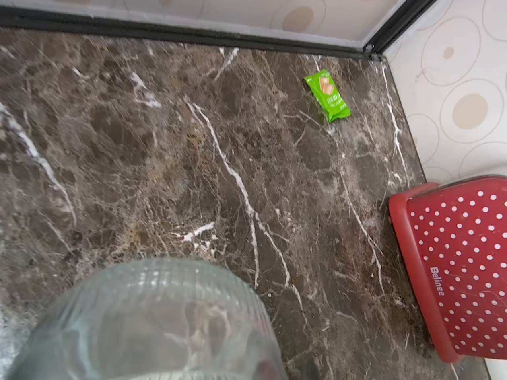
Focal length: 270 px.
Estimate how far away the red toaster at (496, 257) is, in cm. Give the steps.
True size ~ 24.4 cm
Opposite edges: (495, 175), (499, 359)
Size in the image = sqrt((499 - 495)**2 + (359 - 175)**2) = 184 px
Depth = focal length * true size / size in the image = 270 * 24.4 / 184 = 35.8 cm
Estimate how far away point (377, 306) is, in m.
0.42
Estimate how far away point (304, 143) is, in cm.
41.3
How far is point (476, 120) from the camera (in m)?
0.49
